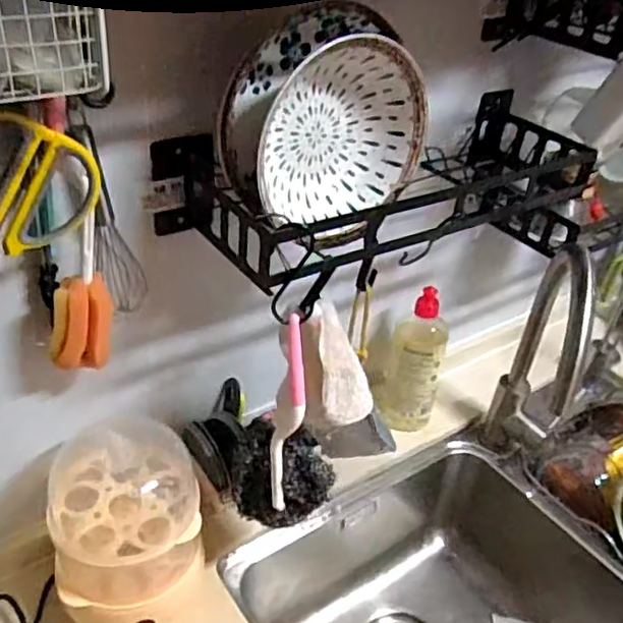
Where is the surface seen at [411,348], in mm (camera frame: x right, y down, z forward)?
(130, 48, 837)

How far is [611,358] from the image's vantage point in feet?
3.40

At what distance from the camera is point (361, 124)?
588mm

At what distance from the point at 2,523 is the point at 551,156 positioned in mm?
730

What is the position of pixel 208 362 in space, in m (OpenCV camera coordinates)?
(-0.120, 0.060, 0.751)

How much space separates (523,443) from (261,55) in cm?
63.6

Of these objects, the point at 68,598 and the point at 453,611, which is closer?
the point at 68,598

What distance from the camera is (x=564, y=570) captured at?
86.0 centimetres

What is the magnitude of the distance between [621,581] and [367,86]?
0.66m

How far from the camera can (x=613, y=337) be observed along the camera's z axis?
1.03 metres

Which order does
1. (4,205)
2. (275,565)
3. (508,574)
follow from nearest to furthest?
1. (4,205)
2. (275,565)
3. (508,574)

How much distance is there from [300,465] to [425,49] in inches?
20.63

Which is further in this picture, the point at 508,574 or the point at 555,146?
the point at 508,574

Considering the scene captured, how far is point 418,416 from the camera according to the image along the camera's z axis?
90.5 centimetres

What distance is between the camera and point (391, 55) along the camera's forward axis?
533 mm

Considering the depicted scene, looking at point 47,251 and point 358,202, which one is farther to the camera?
point 358,202

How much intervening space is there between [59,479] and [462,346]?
2.258 ft

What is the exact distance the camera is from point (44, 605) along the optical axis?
2.166 feet

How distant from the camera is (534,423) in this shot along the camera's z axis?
87.9 cm

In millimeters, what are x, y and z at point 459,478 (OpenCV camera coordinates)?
(213, 241, 932)

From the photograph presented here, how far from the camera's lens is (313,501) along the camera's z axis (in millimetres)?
604

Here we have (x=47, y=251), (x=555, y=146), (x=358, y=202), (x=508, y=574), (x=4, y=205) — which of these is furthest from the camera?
(x=508, y=574)

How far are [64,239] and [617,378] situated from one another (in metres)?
0.87
